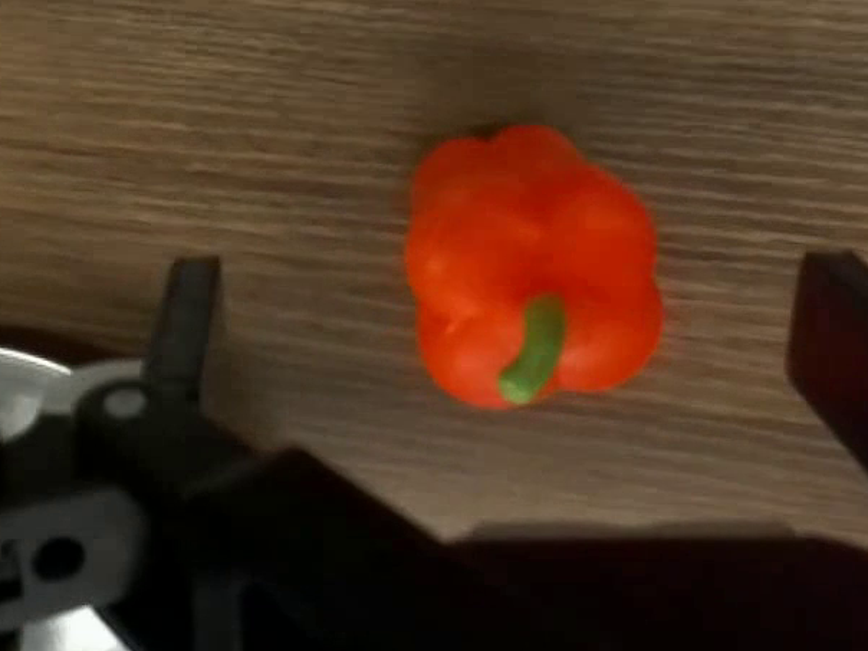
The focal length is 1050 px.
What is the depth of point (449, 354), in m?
0.183
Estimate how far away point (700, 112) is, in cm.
23.2
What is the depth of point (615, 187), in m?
0.189
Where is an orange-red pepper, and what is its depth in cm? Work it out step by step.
Location: (526, 240)
Edges: (407, 282), (657, 244)
Apparent span = sqrt((657 - 407)^2 + (282 - 244)^2) = 253 px
Real span ≈ 4.5 cm
Depth = focal length * real span / apparent span = 1050 * 4.5 / 253 = 18.7 cm
